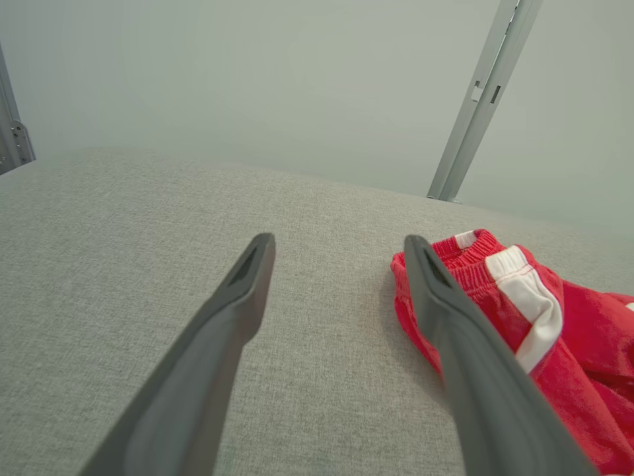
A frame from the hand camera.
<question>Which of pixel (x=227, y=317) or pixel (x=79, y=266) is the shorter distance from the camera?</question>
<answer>pixel (x=227, y=317)</answer>
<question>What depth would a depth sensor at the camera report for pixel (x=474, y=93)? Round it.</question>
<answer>25 inches</answer>
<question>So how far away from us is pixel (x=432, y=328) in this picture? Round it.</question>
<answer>3 inches</answer>
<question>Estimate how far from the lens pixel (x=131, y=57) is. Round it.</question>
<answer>25 inches</answer>
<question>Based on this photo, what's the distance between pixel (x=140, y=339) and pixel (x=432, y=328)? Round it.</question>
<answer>7 inches</answer>
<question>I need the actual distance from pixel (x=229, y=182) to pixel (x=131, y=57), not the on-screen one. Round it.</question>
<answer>19 inches</answer>
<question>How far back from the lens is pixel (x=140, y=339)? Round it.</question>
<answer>8 inches</answer>
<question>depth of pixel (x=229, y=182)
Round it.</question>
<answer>15 inches</answer>
